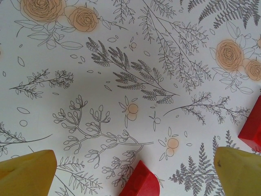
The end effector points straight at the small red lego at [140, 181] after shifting 0.6 cm right and 5.2 cm down.
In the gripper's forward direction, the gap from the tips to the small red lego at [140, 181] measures 2.2 cm.
